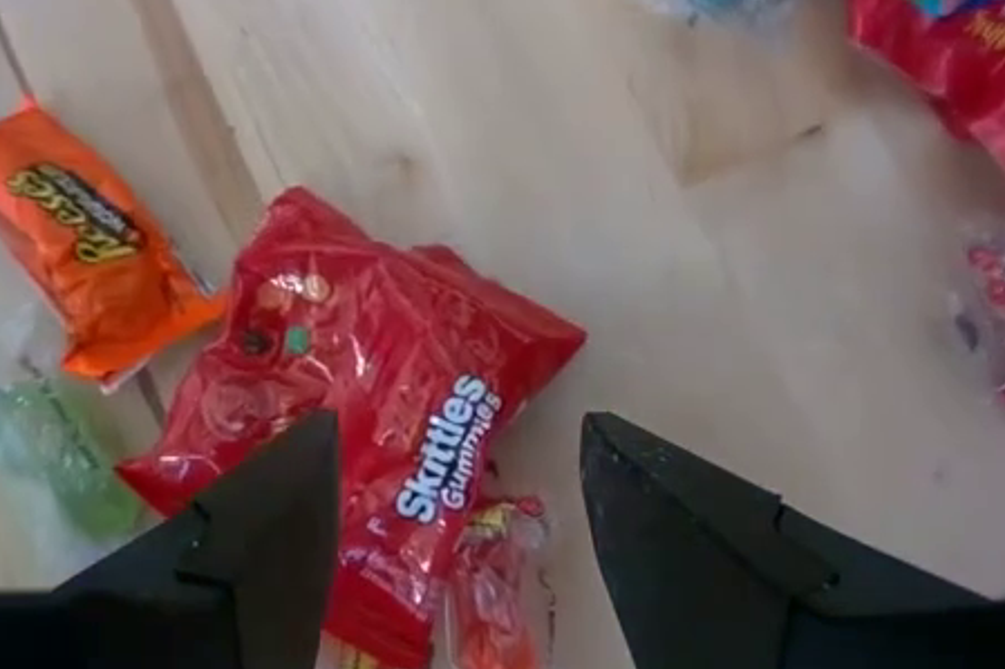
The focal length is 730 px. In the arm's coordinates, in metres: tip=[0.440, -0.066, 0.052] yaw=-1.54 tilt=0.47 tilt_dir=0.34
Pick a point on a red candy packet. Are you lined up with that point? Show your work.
Red candy packet: at (374, 334)
Going straight down, the gripper lands at: (476, 429)
Error right in the image ~ -0.020 m
Error up in the image ~ 0.019 m
Image right, in the arm's axes = (cos(yaw), sin(yaw)) = (cos(-1.54), sin(-1.54)) = (0.031, -1.000)
Image up, in the arm's axes = (-sin(yaw), cos(yaw)) = (1.000, 0.031)
Move = error right * image right + error up * image up = -0.020 * (0.031, -1.000) + 0.019 * (1.000, 0.031) = (0.018, 0.021) m
Goal = tip + move = (0.440, -0.066) + (0.018, 0.021) = (0.458, -0.045) m
Length of the move = sqrt(0.018**2 + 0.021**2) = 0.028 m
Lined up (within 0.02 m)? 0.028 >= 0.02, so no
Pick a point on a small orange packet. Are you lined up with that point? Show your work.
Small orange packet: at (66, 215)
Going straight down, the gripper lands at: (476, 429)
Error right in the image ~ -0.094 m
Error up in the image ~ 0.048 m
Image right, in the arm's axes = (cos(yaw), sin(yaw)) = (cos(-1.54), sin(-1.54)) = (0.031, -1.000)
Image up, in the arm's axes = (-sin(yaw), cos(yaw)) = (1.000, 0.031)
Move = error right * image right + error up * image up = -0.094 * (0.031, -1.000) + 0.048 * (1.000, 0.031) = (0.045, 0.095) m
Goal = tip + move = (0.440, -0.066) + (0.045, 0.095) = (0.485, 0.029) m
Length of the move = sqrt(0.045**2 + 0.095**2) = 0.105 m
Lined up (within 0.02 m)? 0.105 >= 0.02, so no
